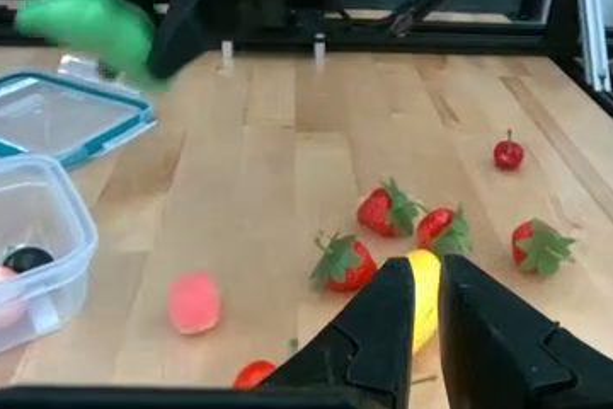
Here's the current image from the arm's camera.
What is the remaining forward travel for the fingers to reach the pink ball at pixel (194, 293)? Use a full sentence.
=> In the gripper's forward direction, the gap from the tips to the pink ball at pixel (194, 293) measures 15.8 centimetres.
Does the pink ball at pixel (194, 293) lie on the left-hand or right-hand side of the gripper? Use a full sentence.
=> The pink ball at pixel (194, 293) lies to the gripper's left.
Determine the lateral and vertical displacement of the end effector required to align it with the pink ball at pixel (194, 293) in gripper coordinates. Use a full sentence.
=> The alignment correction needed for the pink ball at pixel (194, 293) in the tool frame is 10.7 centimetres to the left and 9.8 centimetres down.
